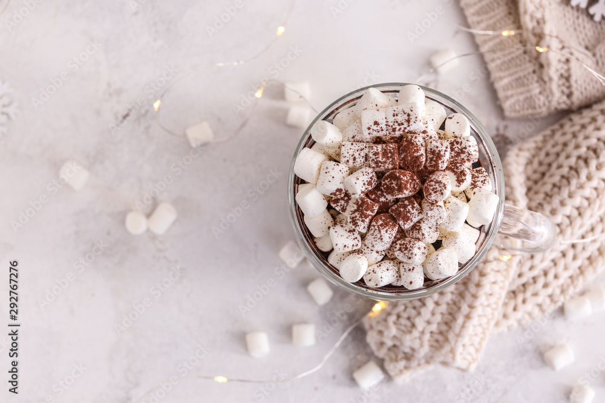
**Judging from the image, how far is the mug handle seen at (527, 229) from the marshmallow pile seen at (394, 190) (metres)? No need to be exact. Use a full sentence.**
The real-world distance between the mug handle seen at (527, 229) and the marshmallow pile seen at (394, 190) is approximately 0.09 m.

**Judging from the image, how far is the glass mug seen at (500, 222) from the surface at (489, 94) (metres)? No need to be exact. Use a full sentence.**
The real-world distance between the glass mug seen at (500, 222) and the surface at (489, 94) is approximately 0.10 m.

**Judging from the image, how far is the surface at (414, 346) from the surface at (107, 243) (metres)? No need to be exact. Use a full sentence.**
The real-world distance between the surface at (414, 346) and the surface at (107, 243) is approximately 0.18 m.

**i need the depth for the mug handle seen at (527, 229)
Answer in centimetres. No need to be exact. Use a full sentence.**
In camera coordinates, the mug handle seen at (527, 229) has a depth of 28 cm.

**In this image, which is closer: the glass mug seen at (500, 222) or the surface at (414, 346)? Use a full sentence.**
When the glass mug seen at (500, 222) and the surface at (414, 346) are compared by distance to the camera, the closer is the glass mug seen at (500, 222).

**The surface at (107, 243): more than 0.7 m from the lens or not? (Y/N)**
N

